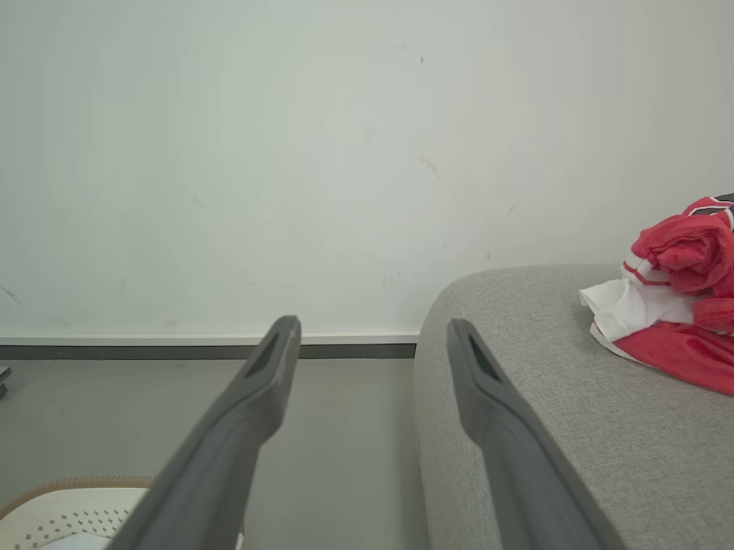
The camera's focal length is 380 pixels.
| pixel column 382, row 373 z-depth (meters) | 0.82 |
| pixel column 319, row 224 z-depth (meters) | 0.73 |
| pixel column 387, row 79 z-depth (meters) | 0.62 |
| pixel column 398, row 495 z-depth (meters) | 0.56 |
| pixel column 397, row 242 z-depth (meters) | 0.74 |
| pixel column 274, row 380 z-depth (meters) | 0.08 |
